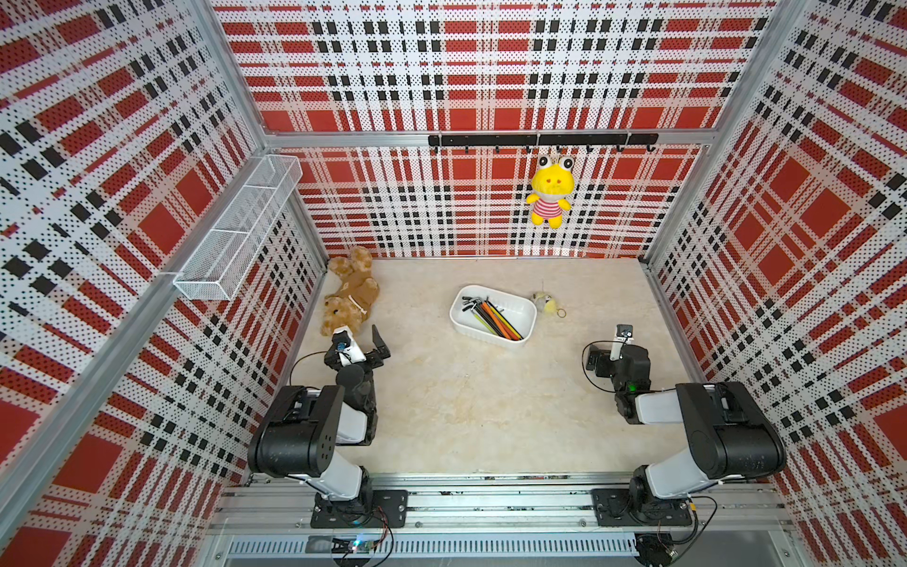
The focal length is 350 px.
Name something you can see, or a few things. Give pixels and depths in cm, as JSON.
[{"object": "white wire mesh basket", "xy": [214, 272], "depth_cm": 69.5}, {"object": "yellow frog plush toy", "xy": [552, 181], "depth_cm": 93.0}, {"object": "black hook rail", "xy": [527, 140], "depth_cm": 90.4}]
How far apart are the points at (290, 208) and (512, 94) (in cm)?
72.5
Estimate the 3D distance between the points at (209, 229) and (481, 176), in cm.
68.8
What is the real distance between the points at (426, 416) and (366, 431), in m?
0.218
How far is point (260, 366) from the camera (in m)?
0.926
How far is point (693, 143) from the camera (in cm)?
94.8
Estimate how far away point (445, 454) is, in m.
0.831
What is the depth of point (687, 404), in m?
0.505
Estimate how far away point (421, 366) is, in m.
0.975
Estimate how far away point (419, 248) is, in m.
1.281
